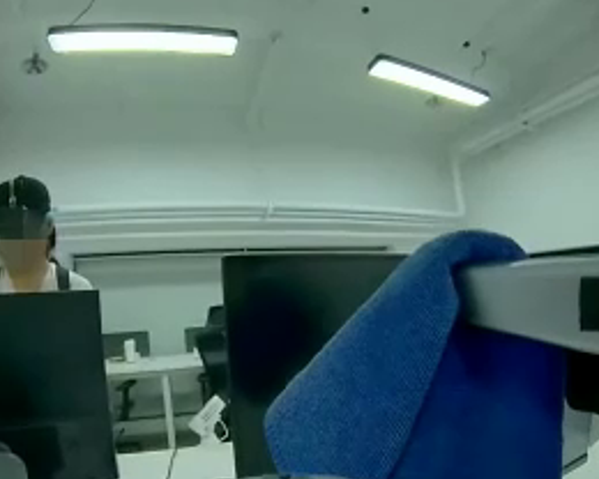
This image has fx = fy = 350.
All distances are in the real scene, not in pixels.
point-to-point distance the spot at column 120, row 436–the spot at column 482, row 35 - 4.66 meters.
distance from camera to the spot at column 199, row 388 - 2.87 meters.
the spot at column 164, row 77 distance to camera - 2.92 meters.
